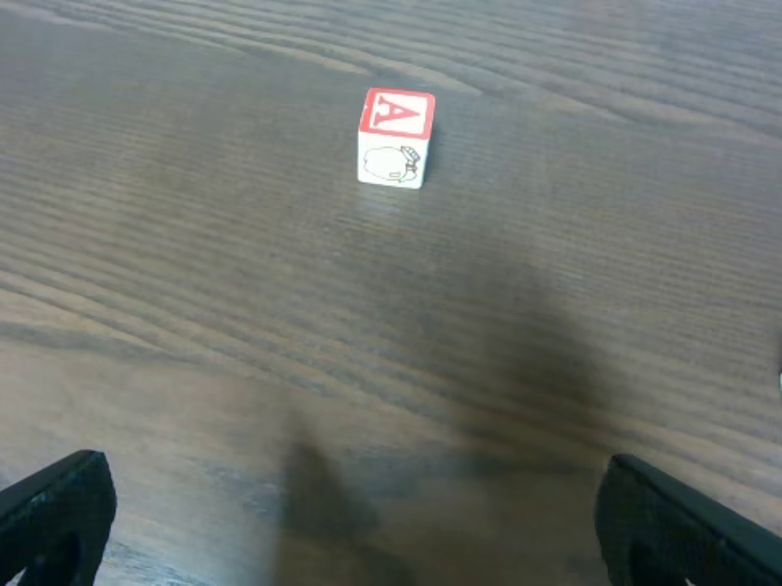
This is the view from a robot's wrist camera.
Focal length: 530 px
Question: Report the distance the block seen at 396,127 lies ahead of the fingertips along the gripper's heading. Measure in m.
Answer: 0.162 m

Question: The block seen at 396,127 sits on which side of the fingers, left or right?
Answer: Right

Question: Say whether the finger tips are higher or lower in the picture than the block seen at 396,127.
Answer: Lower

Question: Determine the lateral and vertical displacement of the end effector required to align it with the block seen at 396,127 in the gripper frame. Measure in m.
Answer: Right by 0.020 m; up by 0.037 m

